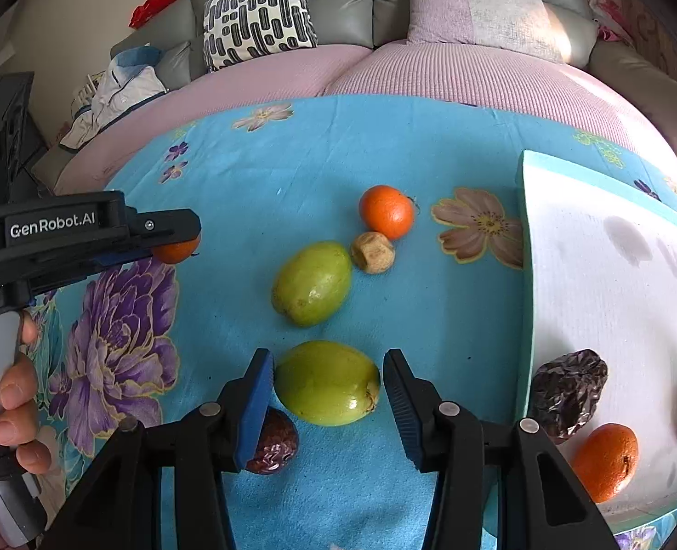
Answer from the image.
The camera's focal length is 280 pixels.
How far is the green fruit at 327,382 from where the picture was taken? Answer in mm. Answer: 104
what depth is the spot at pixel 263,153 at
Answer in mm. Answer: 270
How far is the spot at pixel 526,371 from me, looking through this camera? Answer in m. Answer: 0.093
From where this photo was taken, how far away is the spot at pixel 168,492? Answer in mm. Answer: 103
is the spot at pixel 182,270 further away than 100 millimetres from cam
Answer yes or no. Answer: Yes.
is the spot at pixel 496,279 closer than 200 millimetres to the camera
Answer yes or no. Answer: Yes.
